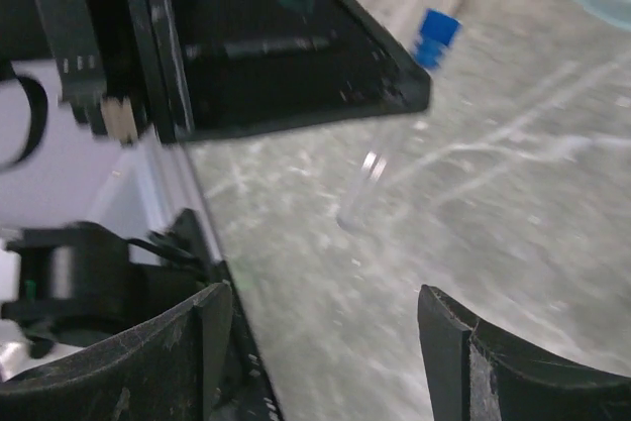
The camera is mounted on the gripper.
[request] Say whether the tube at (378, 167) is left of the gripper.
[reply] no
[request] Approach-axis distance from fingertips to the tube at (378, 167), please. Give it in mm.
[reply] approximately 157 mm
